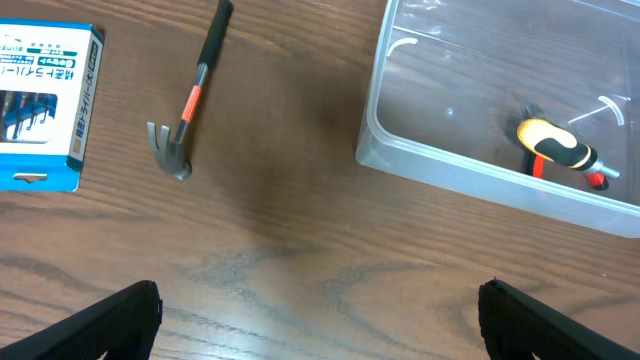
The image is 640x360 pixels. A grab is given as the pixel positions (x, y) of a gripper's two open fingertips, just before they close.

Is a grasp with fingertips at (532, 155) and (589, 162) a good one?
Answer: No

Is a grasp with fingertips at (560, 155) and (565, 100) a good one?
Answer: No

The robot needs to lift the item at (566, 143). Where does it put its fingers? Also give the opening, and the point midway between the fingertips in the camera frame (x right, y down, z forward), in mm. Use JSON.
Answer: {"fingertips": [[575, 191], [585, 143]], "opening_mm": 56, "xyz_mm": [263, -13, 327]}

